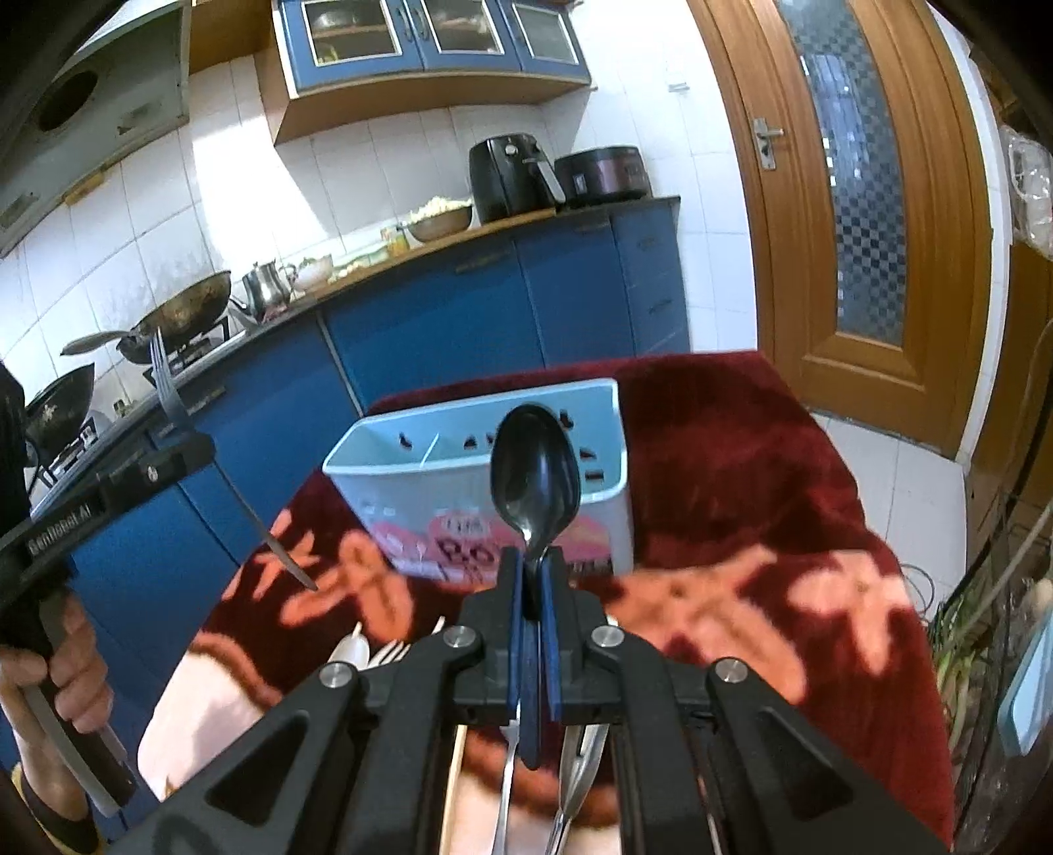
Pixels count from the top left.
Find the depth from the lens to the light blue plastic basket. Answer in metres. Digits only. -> 0.222
